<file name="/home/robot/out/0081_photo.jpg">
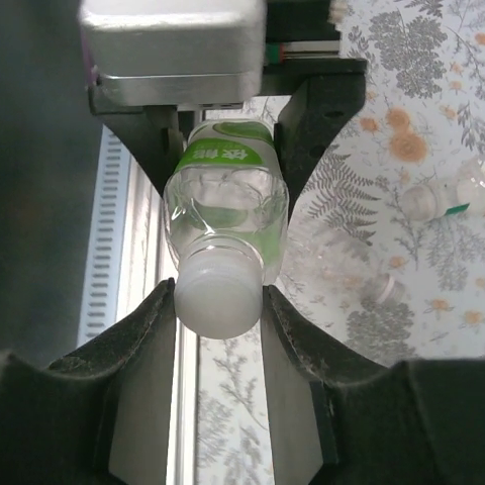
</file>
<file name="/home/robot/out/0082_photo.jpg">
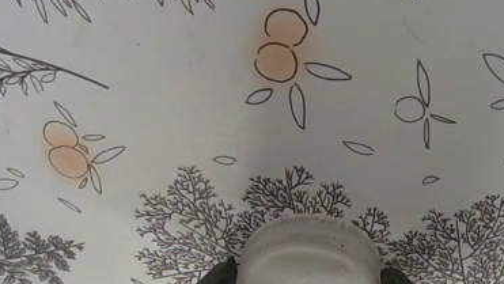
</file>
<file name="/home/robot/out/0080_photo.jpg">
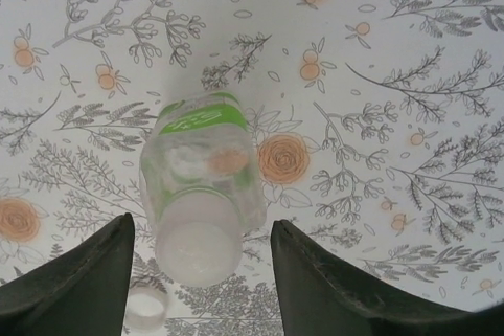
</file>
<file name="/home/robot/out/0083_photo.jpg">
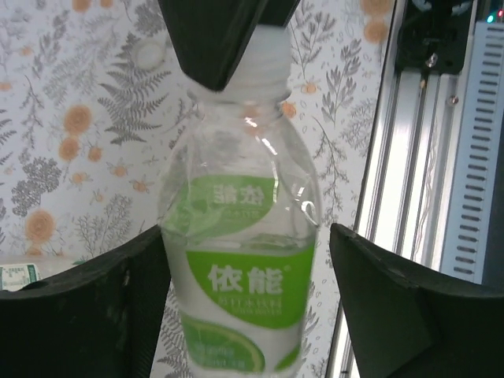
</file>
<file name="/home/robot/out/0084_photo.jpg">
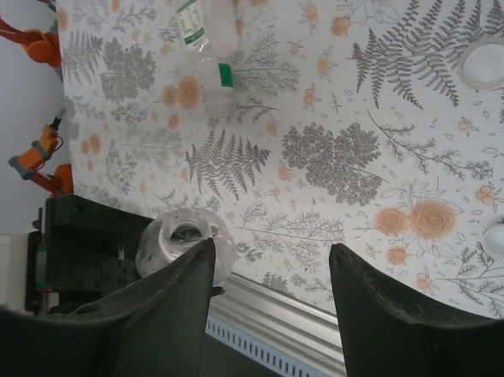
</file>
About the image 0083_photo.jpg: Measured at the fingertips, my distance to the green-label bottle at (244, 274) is 0.05 meters.
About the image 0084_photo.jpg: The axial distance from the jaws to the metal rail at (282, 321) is 0.10 meters.
